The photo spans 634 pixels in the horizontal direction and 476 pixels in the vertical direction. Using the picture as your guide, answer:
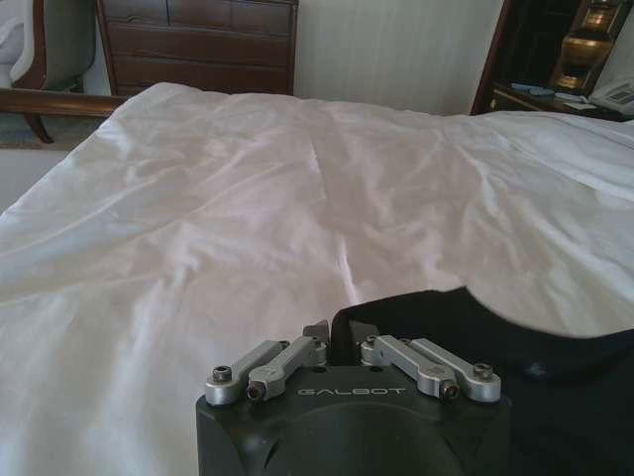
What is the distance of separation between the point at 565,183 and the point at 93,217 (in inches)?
34.54

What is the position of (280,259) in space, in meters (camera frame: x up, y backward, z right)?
(-0.019, -0.464, -0.045)

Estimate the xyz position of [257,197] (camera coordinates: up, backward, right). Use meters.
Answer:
(0.068, -0.581, -0.092)

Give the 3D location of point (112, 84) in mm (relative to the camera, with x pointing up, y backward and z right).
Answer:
(958, -2334, -1245)

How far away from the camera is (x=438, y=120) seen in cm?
120.9

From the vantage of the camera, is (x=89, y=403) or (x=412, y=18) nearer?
(x=89, y=403)

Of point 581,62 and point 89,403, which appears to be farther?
point 581,62

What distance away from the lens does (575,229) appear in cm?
63.0

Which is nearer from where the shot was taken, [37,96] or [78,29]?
[37,96]

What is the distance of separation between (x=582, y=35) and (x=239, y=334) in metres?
2.217

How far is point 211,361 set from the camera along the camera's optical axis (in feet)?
1.094

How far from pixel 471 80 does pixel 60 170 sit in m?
3.200

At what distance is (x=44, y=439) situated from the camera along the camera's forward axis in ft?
0.856

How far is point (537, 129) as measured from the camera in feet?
3.500

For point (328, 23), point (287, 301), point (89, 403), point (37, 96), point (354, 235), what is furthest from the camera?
point (328, 23)

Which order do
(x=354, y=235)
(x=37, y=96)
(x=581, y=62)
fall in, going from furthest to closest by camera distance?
(x=581, y=62), (x=37, y=96), (x=354, y=235)

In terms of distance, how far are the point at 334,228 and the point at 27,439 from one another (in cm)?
37.7

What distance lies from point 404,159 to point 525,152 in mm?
396

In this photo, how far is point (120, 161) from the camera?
0.649 meters

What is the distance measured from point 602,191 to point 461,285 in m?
0.541

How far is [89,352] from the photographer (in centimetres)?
32.5

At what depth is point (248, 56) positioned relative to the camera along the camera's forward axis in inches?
92.93

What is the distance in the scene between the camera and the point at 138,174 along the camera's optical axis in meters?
0.615
